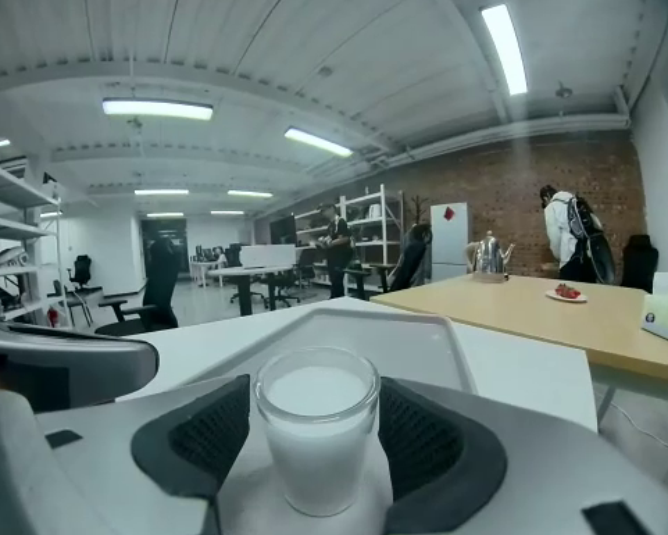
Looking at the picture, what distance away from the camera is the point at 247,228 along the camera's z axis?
5.88 meters

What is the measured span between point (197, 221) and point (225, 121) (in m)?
3.52

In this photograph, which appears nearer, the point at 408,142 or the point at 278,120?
the point at 278,120

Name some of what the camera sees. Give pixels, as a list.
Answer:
- cup (314, 462)

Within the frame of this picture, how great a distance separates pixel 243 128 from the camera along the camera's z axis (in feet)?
8.99

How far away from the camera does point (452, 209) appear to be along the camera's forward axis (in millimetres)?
2725

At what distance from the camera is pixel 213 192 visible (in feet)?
15.83

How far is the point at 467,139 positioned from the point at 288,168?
3406 mm

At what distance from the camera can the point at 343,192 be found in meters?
4.89

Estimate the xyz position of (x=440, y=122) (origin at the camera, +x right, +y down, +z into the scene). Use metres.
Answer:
(1.715, -2.259, 2.803)

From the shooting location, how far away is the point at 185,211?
4933mm

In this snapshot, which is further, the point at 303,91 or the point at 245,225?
the point at 245,225

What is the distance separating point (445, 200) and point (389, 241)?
1230 mm

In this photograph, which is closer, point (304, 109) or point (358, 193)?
point (304, 109)

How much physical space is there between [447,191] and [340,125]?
2.01 meters

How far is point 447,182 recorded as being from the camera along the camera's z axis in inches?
127.08

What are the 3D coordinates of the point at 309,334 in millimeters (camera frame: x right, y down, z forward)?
(-42, 115, 346)

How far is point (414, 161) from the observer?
3.58 m
